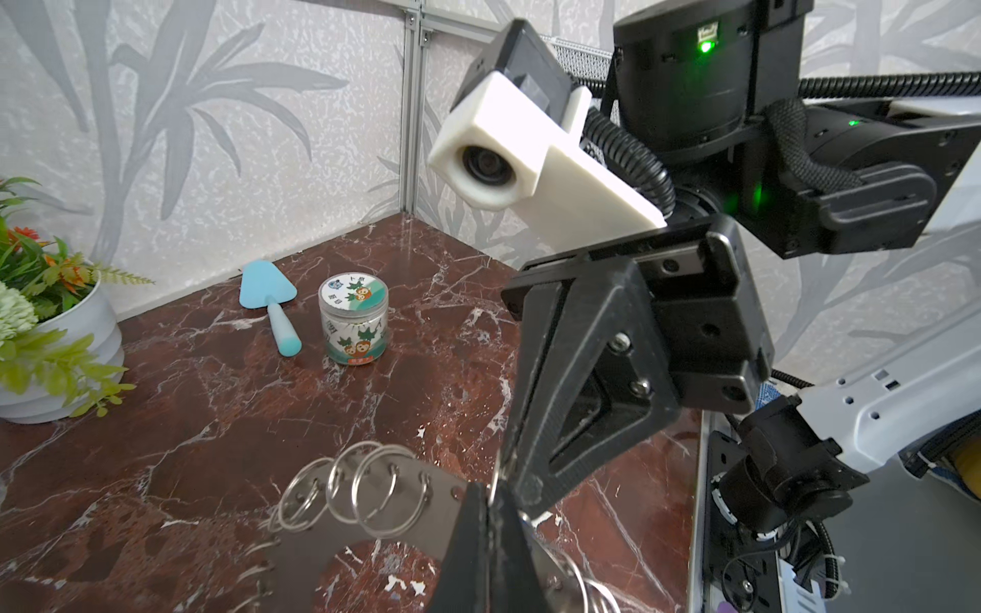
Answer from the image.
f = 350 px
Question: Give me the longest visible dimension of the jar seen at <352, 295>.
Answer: 11.5 centimeters.

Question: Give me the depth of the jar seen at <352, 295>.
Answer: 43.6 centimeters.

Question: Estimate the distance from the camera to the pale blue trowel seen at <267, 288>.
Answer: 51.9 centimeters.

